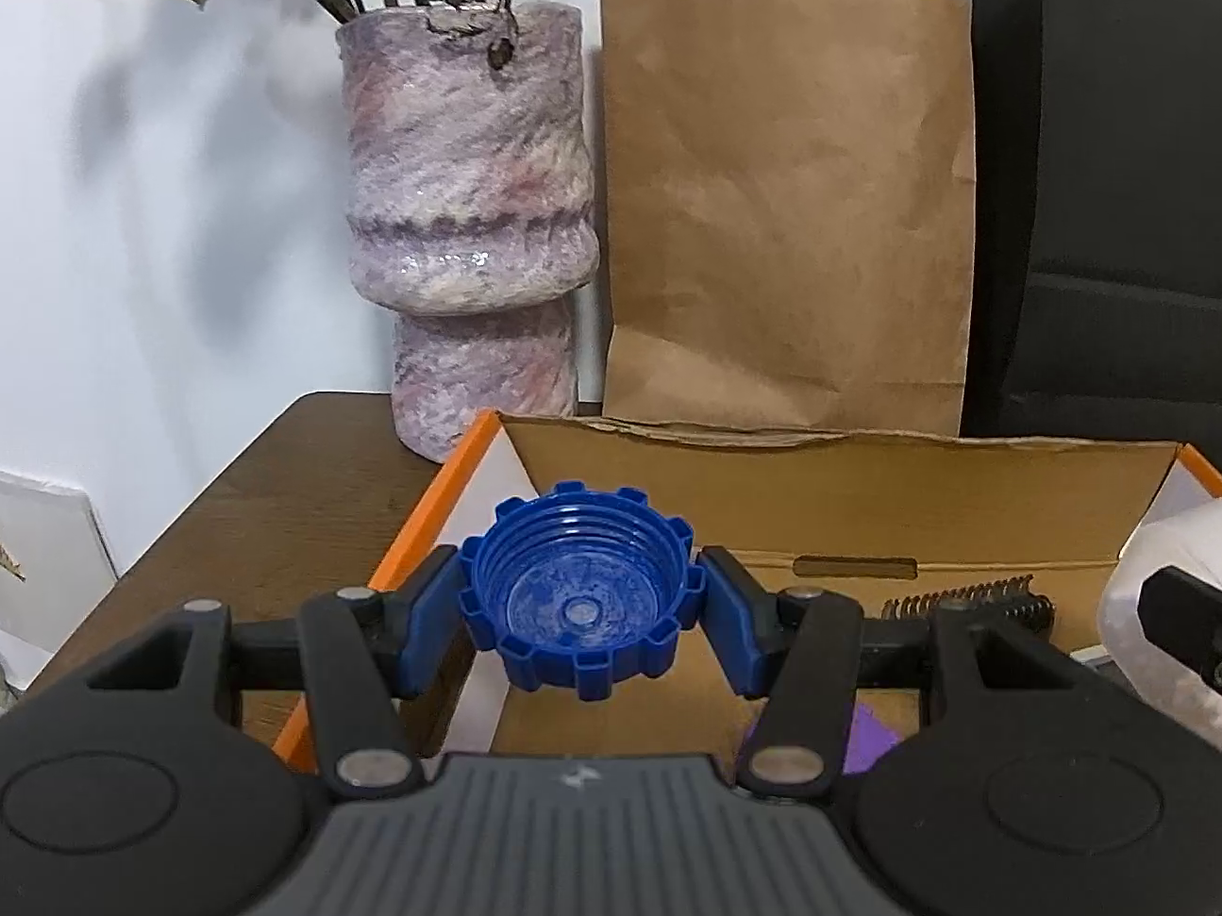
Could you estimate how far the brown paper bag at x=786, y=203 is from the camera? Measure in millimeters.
about 344mm
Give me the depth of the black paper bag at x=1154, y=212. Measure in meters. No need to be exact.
about 0.27m
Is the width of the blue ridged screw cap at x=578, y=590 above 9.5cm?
no
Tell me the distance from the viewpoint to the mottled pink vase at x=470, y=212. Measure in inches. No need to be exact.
about 12in
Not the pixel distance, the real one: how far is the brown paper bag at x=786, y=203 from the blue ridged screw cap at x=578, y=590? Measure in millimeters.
about 265mm
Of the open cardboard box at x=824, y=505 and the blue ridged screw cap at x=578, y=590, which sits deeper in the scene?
the open cardboard box
